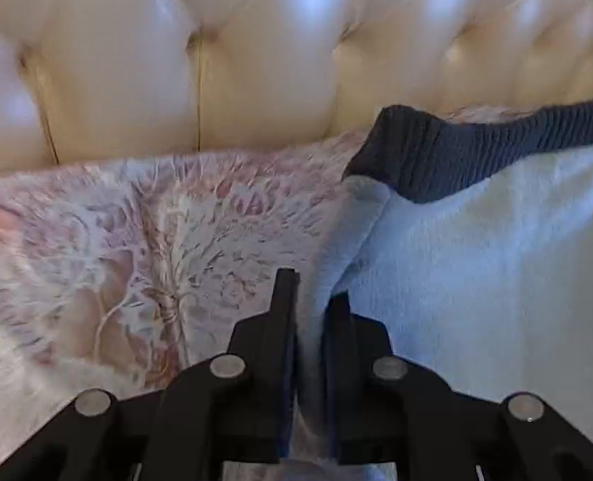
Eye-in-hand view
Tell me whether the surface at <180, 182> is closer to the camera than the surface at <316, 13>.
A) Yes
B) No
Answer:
B) No
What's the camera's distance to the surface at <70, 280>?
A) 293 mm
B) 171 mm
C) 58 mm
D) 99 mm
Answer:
A) 293 mm
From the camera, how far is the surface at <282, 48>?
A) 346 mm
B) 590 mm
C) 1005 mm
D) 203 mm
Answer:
A) 346 mm
